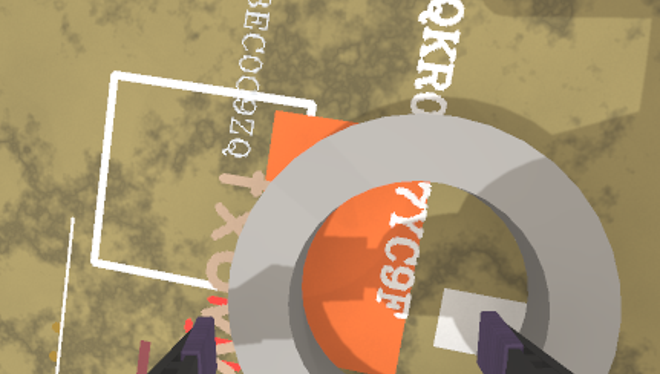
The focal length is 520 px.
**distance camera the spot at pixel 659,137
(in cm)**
16.4 centimetres.

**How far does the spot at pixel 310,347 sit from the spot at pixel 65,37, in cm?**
13.9 centimetres.

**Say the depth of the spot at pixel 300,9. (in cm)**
17.6 centimetres.

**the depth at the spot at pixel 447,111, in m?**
0.171 metres.

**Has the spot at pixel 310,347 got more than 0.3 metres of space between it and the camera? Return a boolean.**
False

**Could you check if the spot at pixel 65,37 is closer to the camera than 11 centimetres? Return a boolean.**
False

